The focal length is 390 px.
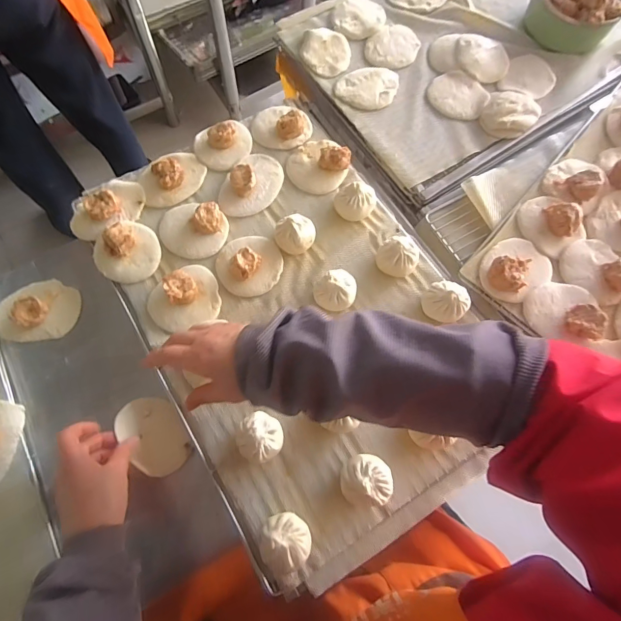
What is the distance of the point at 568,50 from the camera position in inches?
27.80

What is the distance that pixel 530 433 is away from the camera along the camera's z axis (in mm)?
282

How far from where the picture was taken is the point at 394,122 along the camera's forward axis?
2.091 ft

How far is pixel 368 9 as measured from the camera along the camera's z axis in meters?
0.700

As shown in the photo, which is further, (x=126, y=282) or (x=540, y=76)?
(x=540, y=76)

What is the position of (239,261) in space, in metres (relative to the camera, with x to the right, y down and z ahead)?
(-0.094, -0.064, 0.510)

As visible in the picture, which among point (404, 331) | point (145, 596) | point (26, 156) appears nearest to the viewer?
point (404, 331)

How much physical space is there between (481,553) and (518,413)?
307mm

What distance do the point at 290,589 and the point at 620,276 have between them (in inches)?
22.05

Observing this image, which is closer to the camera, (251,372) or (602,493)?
(602,493)

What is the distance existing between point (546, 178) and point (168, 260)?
56.9cm

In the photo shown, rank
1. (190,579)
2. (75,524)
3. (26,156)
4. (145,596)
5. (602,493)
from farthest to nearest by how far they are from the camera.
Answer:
(26,156)
(190,579)
(145,596)
(75,524)
(602,493)

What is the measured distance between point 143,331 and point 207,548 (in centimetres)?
30.5

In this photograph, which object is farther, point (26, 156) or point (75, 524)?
point (26, 156)

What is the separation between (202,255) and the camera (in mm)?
554

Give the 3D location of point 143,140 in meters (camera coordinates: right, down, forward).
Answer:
(-0.672, -0.682, 1.558)

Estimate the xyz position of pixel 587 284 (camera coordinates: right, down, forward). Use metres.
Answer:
(0.375, -0.034, 0.549)

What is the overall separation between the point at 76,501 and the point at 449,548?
1.444 ft

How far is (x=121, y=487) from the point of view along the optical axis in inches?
16.34

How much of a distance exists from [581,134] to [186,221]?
0.626m

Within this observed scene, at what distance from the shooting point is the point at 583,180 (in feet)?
1.879

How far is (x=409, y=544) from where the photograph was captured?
509 millimetres

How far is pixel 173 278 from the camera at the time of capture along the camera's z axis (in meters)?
0.509
